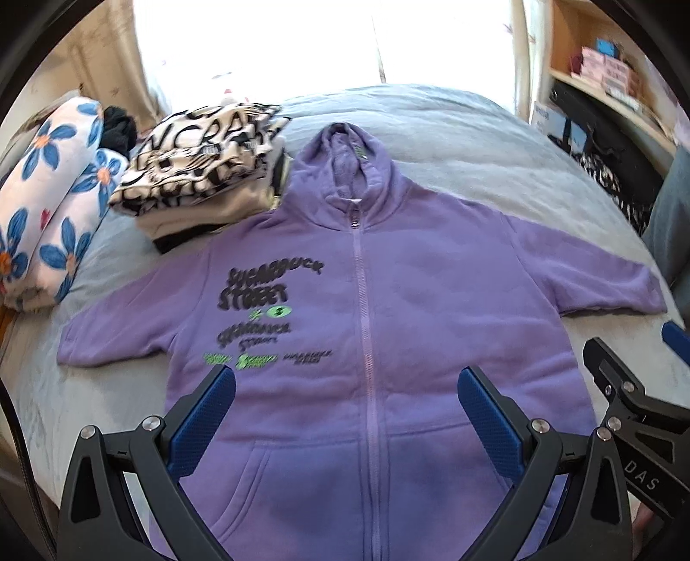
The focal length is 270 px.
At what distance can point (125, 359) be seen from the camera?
0.883ft

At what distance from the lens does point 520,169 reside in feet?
1.414

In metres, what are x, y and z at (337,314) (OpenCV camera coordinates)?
(-0.006, 0.023, 0.277)

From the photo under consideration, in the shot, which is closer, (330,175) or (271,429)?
(271,429)

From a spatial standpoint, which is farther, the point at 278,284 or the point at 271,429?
the point at 278,284

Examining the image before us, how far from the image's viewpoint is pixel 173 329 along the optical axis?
0.272 metres

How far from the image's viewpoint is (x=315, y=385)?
0.233 meters

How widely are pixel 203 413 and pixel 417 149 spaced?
0.570 metres

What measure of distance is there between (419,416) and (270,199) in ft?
1.216

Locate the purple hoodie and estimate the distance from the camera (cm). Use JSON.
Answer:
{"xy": [366, 345], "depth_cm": 25.2}

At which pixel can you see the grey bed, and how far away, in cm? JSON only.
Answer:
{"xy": [453, 142], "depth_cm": 49.5}

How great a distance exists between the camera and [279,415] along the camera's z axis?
218 mm

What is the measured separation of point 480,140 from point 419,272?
0.466 meters

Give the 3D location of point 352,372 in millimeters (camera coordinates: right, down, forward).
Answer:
(8, 74, 237)

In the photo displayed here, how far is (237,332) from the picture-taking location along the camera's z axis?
0.272 meters

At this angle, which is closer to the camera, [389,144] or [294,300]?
[294,300]

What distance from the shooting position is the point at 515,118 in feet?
2.006

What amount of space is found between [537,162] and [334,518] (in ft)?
2.415

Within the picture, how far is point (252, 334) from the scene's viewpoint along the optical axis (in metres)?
0.269
